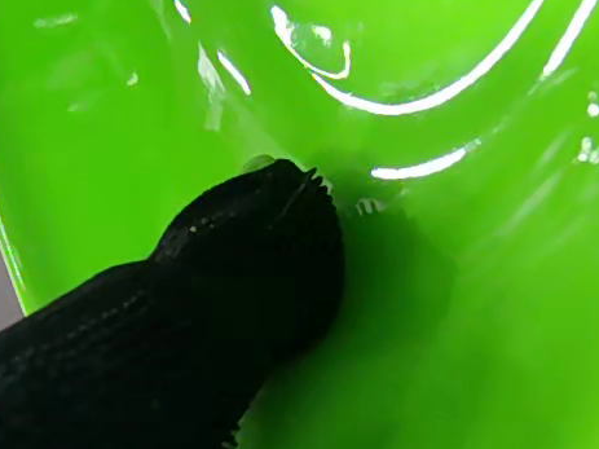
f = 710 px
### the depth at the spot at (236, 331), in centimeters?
7.9 cm

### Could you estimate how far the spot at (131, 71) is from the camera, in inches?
5.5 in

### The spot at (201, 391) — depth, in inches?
2.9 in

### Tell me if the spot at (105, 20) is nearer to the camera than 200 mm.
Yes

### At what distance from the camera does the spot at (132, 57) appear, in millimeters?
141 mm

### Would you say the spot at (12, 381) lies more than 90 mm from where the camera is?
No

